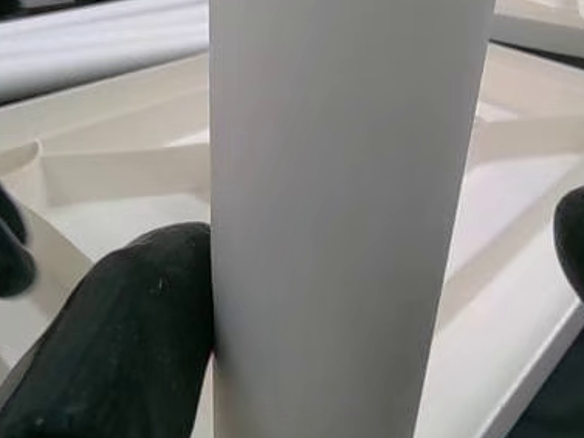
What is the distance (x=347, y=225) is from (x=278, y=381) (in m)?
0.025

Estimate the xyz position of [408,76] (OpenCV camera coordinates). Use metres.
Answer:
(0.013, -0.016, 0.069)

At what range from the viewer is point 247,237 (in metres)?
0.080

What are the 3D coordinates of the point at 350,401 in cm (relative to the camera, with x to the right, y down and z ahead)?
(0.8, 2.4, 8.9)

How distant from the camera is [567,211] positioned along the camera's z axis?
0.094 metres

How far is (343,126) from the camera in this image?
7.0 centimetres

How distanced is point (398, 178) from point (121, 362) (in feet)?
0.118

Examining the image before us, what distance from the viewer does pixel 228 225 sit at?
8.2 cm

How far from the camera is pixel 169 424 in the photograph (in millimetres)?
74

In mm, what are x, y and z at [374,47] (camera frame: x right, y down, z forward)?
(9, -19, 67)

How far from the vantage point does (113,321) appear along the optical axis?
0.070 m

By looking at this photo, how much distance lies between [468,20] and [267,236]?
0.035 meters

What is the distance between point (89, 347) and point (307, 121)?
0.106 feet

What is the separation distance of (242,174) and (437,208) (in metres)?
0.025

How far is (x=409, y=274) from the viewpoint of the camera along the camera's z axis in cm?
8.3

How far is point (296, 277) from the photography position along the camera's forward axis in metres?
0.079

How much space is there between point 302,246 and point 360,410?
0.027m

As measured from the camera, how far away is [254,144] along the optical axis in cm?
7.5
